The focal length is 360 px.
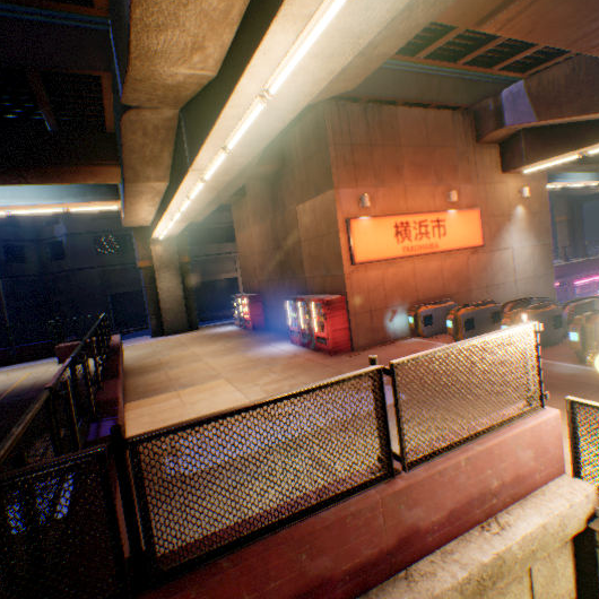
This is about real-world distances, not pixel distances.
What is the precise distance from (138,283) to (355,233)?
26.1 meters

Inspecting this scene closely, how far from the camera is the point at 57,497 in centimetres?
398

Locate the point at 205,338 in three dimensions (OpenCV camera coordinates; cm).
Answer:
(-531, 215, 2013)

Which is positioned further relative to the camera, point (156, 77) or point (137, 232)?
point (137, 232)

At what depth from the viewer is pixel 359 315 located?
13.2 metres

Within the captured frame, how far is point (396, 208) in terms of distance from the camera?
13865mm

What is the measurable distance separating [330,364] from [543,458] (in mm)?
7327

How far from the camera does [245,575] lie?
3.06m

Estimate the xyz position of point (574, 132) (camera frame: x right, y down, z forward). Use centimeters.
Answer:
(1026, -626, 1374)

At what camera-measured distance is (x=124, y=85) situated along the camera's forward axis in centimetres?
670

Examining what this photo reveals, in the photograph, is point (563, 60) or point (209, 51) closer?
point (209, 51)

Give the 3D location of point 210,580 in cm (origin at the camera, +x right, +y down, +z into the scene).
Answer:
(-71, 224, 293)

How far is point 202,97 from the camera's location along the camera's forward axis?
7.27m

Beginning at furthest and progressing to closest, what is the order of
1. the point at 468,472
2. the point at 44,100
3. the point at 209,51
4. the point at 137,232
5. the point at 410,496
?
the point at 137,232 > the point at 44,100 > the point at 209,51 > the point at 468,472 > the point at 410,496

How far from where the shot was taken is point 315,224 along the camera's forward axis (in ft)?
46.2

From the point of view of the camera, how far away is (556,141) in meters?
14.3

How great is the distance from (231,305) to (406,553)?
3691 centimetres

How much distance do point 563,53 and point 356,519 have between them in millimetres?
15854

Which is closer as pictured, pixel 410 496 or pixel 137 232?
pixel 410 496

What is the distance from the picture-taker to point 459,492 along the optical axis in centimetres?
417

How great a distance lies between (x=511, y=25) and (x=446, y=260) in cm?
875

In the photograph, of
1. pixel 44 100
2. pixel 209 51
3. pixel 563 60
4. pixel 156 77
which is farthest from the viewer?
pixel 563 60

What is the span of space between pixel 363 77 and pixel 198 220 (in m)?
16.2
